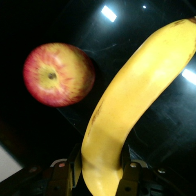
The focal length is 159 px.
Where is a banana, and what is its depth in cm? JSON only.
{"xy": [143, 89], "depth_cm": 11.7}
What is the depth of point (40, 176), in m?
0.108
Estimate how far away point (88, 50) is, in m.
0.213
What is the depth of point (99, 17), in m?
0.202
